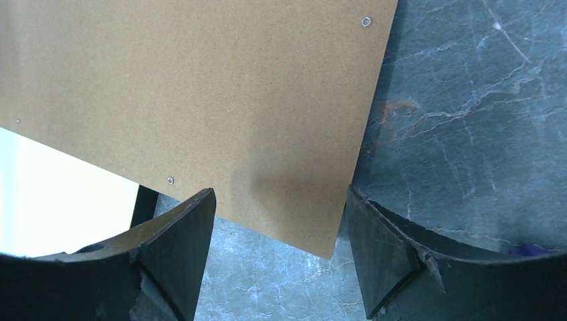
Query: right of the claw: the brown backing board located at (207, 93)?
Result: No
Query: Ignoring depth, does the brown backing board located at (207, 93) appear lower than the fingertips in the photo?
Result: No
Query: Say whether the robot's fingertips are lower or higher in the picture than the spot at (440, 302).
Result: Higher
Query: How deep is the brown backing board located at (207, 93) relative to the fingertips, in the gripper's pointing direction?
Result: 66 mm
